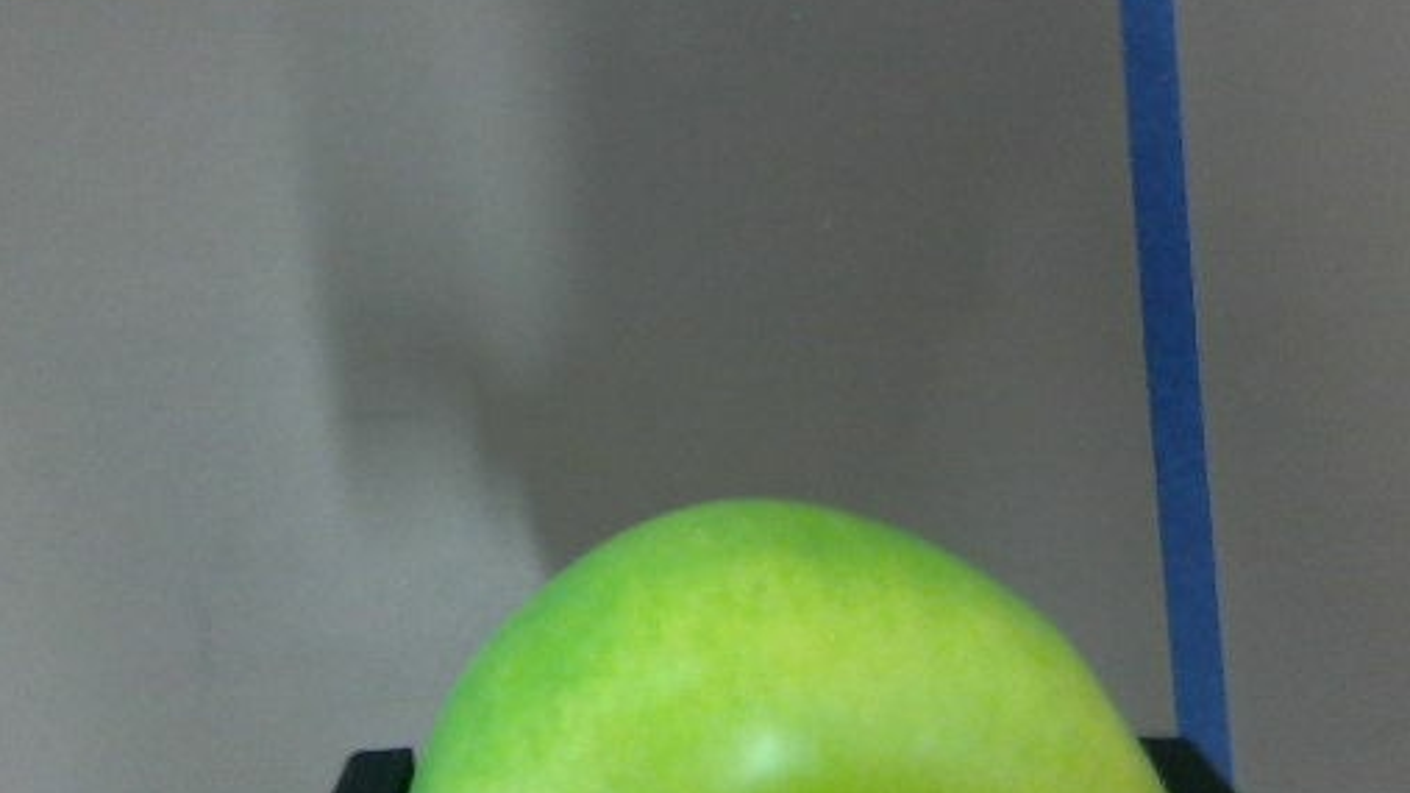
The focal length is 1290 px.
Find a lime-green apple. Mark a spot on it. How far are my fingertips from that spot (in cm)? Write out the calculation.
Where the fingertips would meet: at (763, 785), depth ≈ 16.0 cm
Lime-green apple: at (771, 747), depth ≈ 12.0 cm
Ahead = object depth − fingertip depth = 12.0 − 16.0 = -4.0 cm
Right of the fingertips ≈ -0.2 cm
Down from the fingertips ≈ -1.8 cm
Distance = √(ahead² + right² + down²) = √((-4.0)² + (-0.2)² + (-1.8)²) = 4.4 cm
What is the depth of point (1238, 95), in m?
0.231
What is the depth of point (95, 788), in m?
0.232
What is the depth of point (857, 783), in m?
0.120
